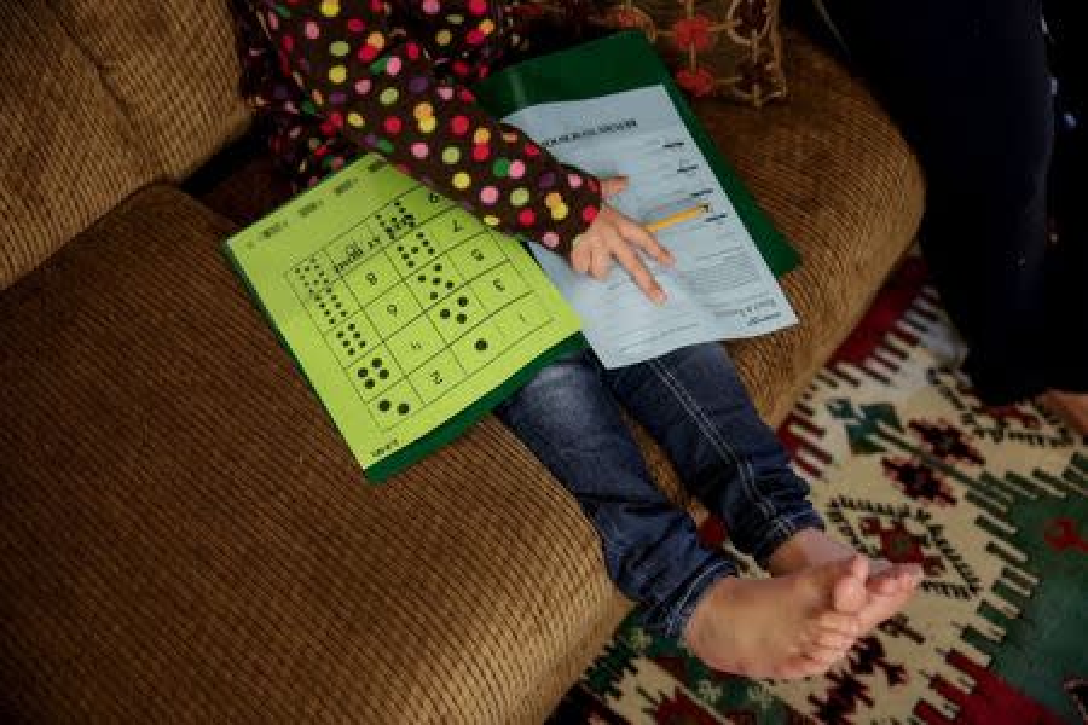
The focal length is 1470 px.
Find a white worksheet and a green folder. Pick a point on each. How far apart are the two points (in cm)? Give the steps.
White worksheet: pixel (651, 194), depth ~ 115.8 cm
Green folder: pixel (433, 276), depth ~ 110.7 cm
Gap in the image plane ~ 18.1 cm
Depth gap = 115.8 - 110.7 = 5.1 cm
Total distance = sqrt(gap in the image plane**2 + depth gap**2) = sqrt(18.1**2 + 5.1**2) = 18.8 cm
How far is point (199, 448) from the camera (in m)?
1.090
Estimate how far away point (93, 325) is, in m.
1.150
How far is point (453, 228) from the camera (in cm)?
112.7
